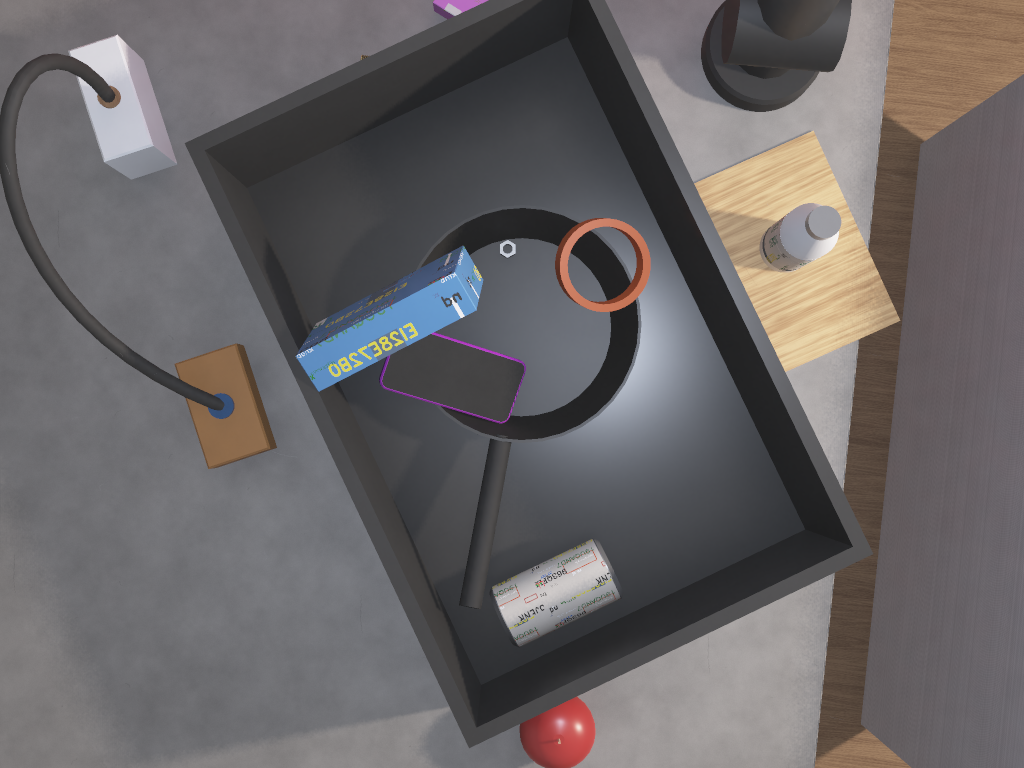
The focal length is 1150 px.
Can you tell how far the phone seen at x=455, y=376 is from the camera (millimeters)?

1148 mm.

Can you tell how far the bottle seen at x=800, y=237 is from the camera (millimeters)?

1079 mm.

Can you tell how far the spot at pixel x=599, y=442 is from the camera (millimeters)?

1198 mm.

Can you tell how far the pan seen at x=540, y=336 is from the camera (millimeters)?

1198 mm.

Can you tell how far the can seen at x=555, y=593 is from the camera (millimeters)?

1127 mm.

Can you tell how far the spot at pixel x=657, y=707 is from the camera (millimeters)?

1192 mm.

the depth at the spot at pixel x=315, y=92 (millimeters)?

1042 mm.

